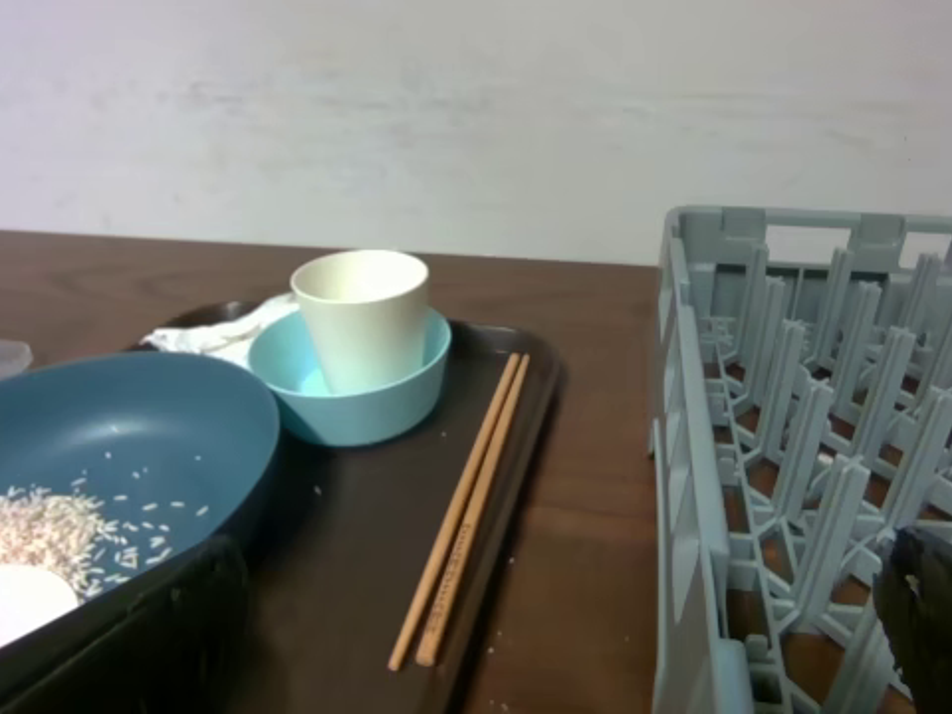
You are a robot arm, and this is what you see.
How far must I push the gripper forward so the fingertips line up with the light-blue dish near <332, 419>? It's 23.2 centimeters.
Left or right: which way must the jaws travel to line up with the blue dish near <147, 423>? For the blue dish near <147, 423>, it's left.
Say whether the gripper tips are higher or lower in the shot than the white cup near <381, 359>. The gripper tips are lower in the shot.
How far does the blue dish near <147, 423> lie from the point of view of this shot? It's about 36.2 centimeters away.
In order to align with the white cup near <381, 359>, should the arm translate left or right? Left.
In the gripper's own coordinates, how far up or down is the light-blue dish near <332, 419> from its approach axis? Move 10.7 centimeters down.
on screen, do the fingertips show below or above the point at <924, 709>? In the camera image, the fingertips are above the point at <924, 709>.
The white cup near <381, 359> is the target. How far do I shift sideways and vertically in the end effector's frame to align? Shift 9.7 centimeters left and 8.1 centimeters down.
